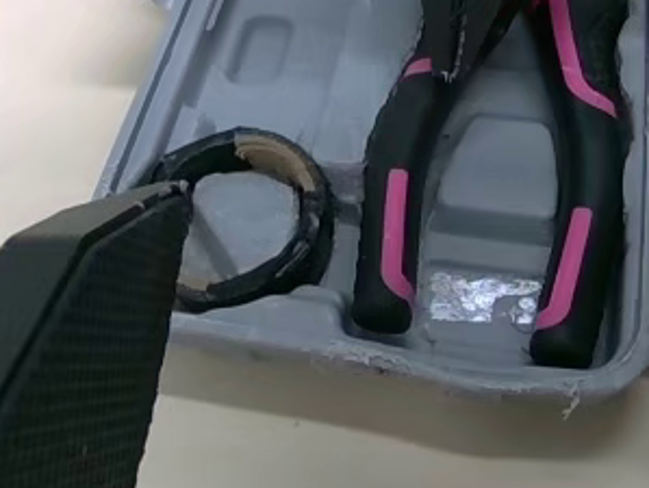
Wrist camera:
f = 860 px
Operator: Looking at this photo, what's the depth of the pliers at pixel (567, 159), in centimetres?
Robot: Around 18.0 centimeters
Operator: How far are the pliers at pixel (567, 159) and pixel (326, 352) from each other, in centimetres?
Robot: Around 6.6 centimeters
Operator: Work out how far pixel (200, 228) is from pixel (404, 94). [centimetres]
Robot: Around 5.5 centimeters
